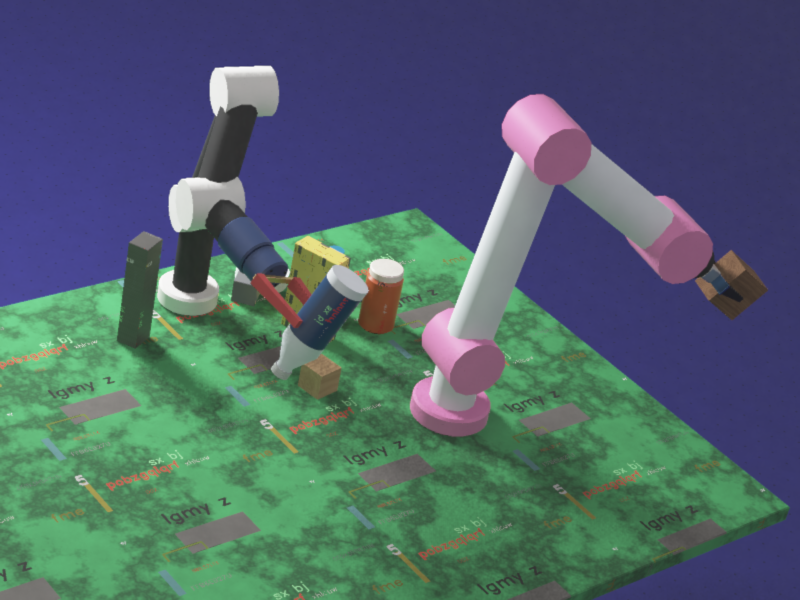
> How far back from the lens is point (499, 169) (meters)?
5.77
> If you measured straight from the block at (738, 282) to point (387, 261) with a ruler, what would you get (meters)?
0.61
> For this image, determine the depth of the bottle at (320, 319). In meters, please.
3.03
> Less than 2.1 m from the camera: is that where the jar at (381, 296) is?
no
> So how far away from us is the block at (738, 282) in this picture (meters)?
3.51
